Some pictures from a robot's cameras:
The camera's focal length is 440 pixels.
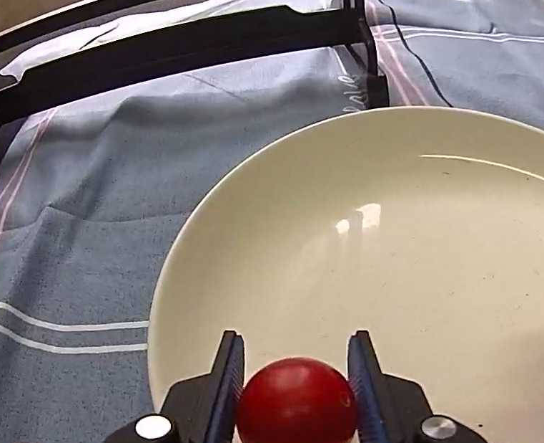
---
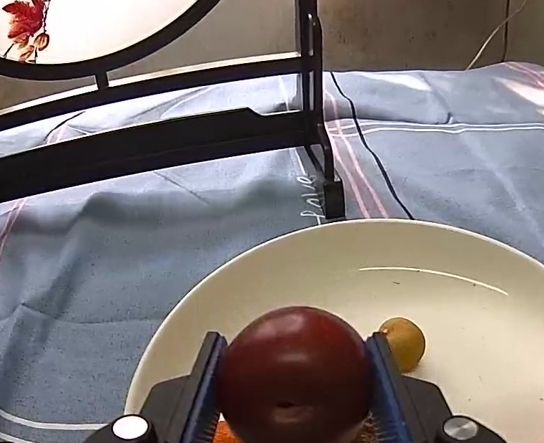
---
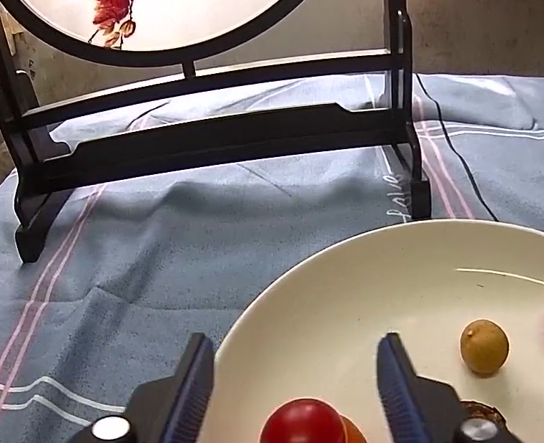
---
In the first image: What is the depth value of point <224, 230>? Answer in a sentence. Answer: The camera sees point <224, 230> at a depth of 21.0cm.
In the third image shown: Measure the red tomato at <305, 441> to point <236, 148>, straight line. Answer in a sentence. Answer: The estimated distance from point <236, 148> to the red tomato at <305, 441> is 26.8cm.
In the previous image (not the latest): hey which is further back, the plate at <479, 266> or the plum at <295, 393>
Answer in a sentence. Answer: For the plate at <479, 266> versus the plum at <295, 393>, the deeper object is the plate.
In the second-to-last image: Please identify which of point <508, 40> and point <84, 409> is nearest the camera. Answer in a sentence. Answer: Comparing point <508, 40> with point <84, 409>, the nearer to the camera is point <84, 409>.
